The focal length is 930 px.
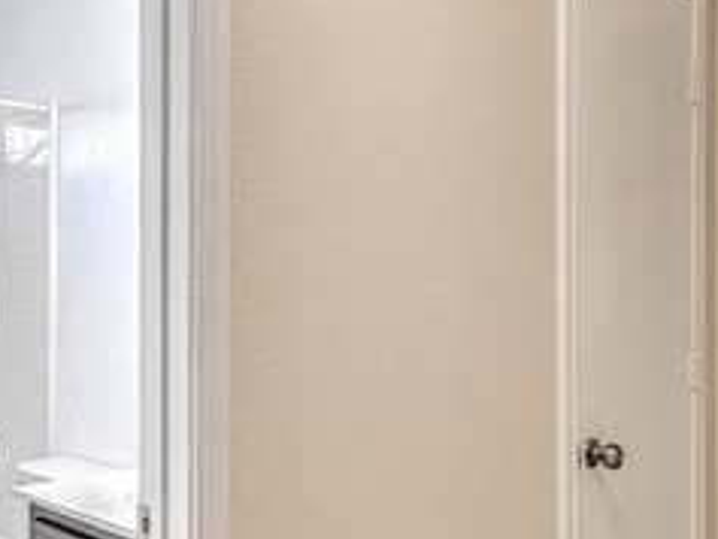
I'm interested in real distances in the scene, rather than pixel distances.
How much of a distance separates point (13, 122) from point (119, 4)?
685 millimetres

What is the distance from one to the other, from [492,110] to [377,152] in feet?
1.22

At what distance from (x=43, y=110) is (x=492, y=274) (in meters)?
1.87

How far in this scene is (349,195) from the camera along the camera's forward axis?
1579 millimetres

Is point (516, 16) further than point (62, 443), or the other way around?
point (62, 443)

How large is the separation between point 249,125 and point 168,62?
0.15m

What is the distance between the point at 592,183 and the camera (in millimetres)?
2203

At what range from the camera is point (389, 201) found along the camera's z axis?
1.66 metres

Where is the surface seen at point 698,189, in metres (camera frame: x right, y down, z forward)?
(0.87, -0.21, 2.69)

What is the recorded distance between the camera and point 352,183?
62.4 inches

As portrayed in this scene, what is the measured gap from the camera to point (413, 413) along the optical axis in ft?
5.60

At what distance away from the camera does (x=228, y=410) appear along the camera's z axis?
4.41 feet

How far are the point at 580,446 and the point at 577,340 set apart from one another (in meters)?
0.23

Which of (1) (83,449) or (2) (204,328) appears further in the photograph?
(1) (83,449)

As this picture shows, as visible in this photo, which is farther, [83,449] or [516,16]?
[83,449]

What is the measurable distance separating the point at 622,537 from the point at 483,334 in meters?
0.76

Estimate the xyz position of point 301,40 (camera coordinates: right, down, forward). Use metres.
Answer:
(-0.10, -0.36, 1.49)

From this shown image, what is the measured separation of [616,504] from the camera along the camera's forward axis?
230 cm

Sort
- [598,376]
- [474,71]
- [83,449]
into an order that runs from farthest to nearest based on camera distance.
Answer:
1. [83,449]
2. [598,376]
3. [474,71]

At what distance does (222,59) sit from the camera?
1.33 meters

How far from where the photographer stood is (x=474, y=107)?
1870 mm

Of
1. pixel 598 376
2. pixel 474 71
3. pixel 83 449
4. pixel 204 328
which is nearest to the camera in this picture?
pixel 204 328

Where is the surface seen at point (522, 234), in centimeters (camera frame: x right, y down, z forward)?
(32, -7, 199)
